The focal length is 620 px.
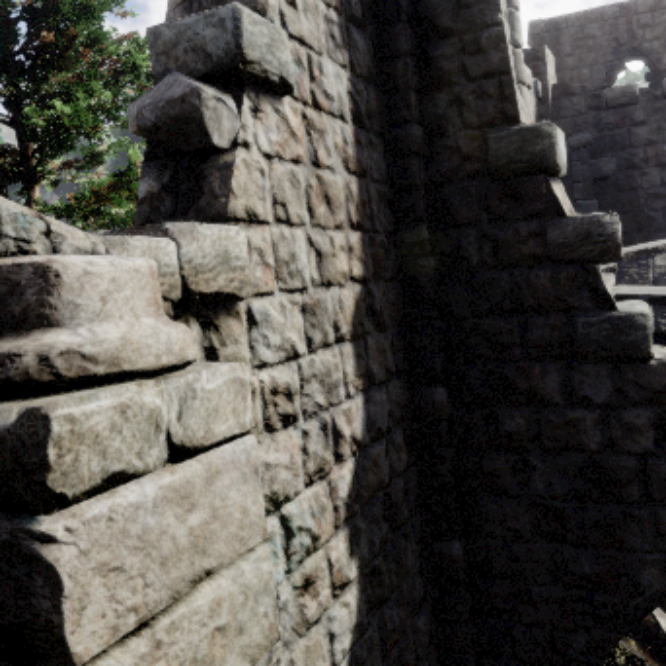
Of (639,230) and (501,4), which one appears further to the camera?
(639,230)

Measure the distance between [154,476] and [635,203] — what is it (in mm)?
14106

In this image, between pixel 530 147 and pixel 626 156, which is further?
pixel 626 156

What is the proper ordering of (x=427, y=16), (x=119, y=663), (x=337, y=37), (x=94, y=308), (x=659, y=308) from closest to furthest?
(x=119, y=663)
(x=94, y=308)
(x=337, y=37)
(x=427, y=16)
(x=659, y=308)

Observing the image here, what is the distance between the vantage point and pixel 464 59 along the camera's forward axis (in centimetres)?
613

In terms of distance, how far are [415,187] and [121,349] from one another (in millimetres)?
4615

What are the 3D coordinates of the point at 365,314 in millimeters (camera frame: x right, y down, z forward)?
(297, -166, 5536)

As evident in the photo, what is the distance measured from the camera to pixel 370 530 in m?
5.39

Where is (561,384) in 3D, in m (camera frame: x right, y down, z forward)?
(2.28, 0.51, 6.03)

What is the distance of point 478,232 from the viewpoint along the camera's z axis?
20.6ft

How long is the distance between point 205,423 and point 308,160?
2.94 metres

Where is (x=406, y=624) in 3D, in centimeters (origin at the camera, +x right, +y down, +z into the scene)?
(71, 276, 593)

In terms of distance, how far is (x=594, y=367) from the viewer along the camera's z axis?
230 inches

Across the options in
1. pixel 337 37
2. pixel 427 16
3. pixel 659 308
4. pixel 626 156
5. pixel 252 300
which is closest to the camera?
pixel 252 300

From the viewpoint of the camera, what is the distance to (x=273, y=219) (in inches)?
171

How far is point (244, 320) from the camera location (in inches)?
157

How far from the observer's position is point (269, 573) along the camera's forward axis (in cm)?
268

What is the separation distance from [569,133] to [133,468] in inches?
570

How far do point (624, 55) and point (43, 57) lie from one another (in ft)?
52.6

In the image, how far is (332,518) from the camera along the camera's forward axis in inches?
190

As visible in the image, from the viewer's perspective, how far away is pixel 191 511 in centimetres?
230

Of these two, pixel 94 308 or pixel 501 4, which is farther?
pixel 501 4

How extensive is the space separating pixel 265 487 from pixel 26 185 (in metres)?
9.74
